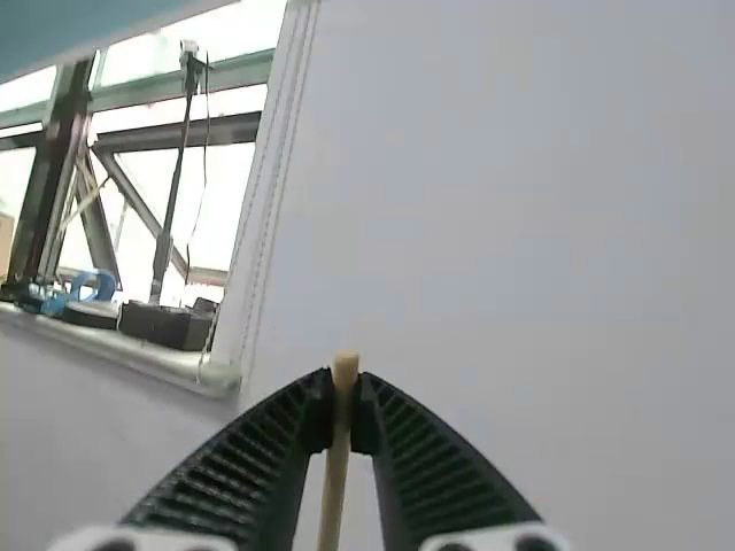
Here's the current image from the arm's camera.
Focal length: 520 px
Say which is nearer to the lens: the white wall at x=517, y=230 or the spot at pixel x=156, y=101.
The white wall at x=517, y=230
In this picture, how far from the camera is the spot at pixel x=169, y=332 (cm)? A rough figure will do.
69 centimetres
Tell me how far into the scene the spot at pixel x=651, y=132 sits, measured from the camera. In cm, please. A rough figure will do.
40 centimetres
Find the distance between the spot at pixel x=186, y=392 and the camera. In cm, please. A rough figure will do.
62 centimetres
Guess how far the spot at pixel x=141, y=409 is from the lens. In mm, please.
670 millimetres
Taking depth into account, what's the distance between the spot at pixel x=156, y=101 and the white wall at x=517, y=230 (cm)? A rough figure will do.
79 centimetres
